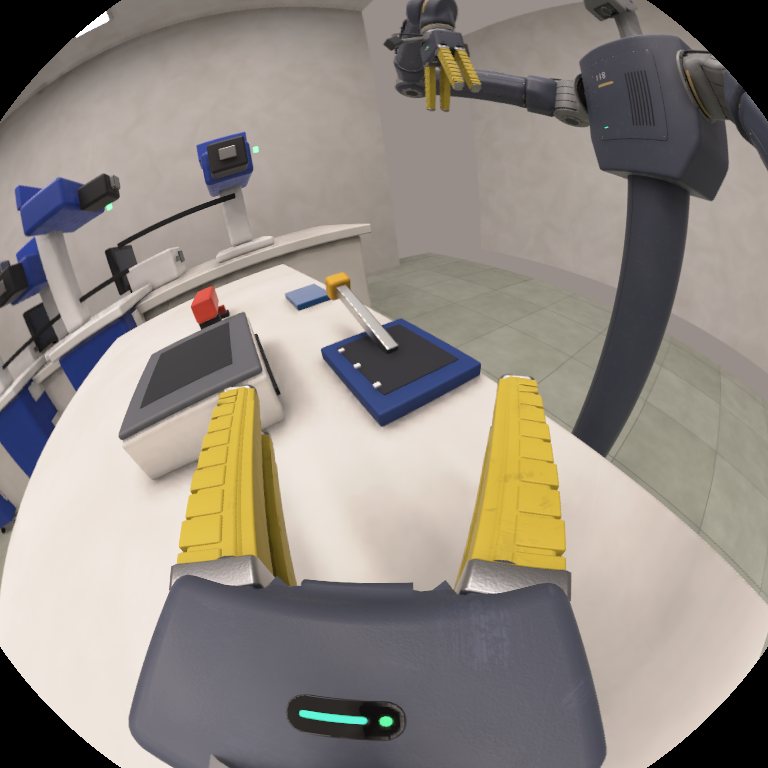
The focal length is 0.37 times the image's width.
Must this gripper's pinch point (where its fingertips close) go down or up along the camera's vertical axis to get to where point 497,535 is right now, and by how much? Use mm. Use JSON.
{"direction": "down", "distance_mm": 20}

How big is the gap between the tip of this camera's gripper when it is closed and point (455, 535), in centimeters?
10.3

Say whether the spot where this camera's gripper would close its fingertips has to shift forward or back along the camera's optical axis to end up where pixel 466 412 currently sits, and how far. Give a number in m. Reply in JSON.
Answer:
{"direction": "forward", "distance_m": 0.114}

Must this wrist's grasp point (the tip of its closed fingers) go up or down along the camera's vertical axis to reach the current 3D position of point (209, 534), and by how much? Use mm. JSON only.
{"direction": "down", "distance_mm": 24}

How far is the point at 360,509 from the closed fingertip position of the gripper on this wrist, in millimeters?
91

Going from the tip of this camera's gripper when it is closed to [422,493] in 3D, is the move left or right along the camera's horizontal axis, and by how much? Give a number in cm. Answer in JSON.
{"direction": "right", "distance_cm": 3.3}

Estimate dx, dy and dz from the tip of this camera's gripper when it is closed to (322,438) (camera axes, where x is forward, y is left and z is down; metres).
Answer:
(0.111, 0.054, 0.035)

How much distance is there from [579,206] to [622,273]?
3.613m

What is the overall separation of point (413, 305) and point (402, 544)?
2501 mm

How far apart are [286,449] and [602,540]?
0.909ft

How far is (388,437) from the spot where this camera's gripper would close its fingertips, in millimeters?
107

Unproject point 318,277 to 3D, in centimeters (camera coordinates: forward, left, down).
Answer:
(158.2, 39.6, -64.4)

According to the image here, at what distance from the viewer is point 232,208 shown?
1259 millimetres

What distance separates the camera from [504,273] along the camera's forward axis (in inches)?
123.54

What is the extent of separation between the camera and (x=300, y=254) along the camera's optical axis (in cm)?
145.4

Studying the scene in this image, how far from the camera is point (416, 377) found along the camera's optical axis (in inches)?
11.04

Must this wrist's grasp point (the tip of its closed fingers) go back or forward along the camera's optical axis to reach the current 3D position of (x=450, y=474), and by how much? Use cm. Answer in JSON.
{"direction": "forward", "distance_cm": 6.2}

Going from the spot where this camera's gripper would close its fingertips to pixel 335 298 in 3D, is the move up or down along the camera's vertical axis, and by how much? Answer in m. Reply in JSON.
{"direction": "up", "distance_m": 0.142}

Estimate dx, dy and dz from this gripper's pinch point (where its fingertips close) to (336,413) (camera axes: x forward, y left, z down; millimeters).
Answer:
(136, 45, 14)

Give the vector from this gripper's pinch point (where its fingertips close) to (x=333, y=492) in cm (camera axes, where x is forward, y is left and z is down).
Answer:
(6.2, 3.6, 6.9)
